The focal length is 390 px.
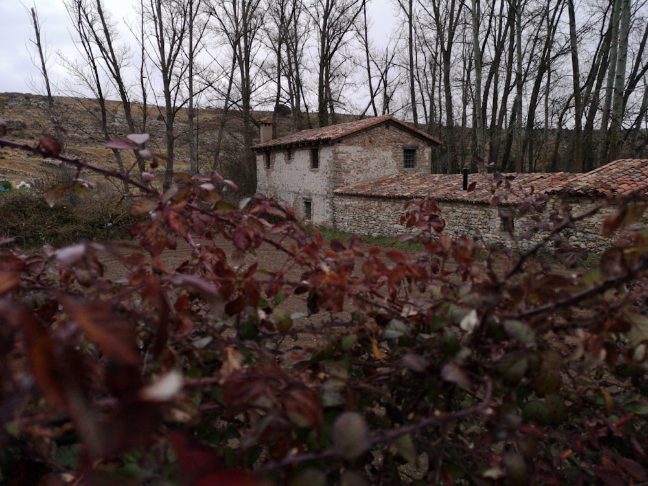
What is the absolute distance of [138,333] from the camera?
0.90 metres

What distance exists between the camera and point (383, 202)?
1351 cm

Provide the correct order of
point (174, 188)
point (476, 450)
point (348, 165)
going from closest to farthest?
point (476, 450) < point (174, 188) < point (348, 165)

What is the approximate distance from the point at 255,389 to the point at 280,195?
59.7 ft

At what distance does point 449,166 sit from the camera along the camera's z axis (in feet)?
69.6

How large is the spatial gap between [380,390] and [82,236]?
1407 centimetres

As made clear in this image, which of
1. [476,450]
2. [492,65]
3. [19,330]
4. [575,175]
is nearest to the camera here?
[19,330]

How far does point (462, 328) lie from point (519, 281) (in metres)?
0.23

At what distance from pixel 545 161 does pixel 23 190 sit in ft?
90.6

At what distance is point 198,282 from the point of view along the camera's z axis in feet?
2.17

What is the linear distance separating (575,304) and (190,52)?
19.7 m

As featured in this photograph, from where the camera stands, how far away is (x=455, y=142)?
940 inches

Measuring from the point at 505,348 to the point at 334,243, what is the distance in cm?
56

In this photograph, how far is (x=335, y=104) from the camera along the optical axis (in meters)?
24.1

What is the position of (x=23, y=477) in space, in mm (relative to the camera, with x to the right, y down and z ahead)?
(-649, 506, 846)

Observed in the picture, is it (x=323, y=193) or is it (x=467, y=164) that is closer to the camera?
(x=323, y=193)

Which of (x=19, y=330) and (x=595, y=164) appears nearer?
(x=19, y=330)

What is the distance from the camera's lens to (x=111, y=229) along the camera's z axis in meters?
12.8

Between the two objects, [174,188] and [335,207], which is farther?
[335,207]

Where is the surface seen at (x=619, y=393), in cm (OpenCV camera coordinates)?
(99, 50, 132)

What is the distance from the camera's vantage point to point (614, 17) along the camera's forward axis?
11.6m

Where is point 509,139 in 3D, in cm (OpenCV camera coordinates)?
(860, -480, 1823)

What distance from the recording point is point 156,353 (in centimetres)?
61
